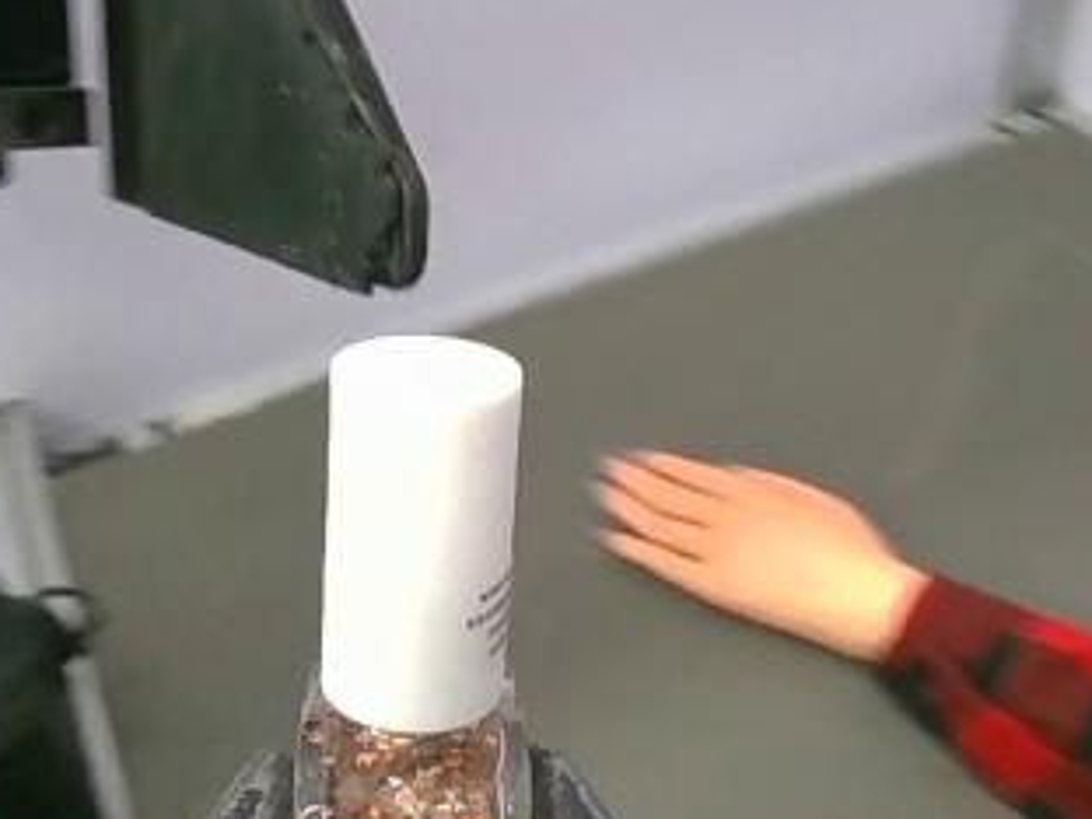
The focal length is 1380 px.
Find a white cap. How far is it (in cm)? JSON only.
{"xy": [425, 407], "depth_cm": 10.3}
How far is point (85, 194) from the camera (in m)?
0.778
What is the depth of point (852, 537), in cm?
64.9
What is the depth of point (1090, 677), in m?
0.566
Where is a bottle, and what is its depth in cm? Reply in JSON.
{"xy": [407, 747], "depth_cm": 11.6}
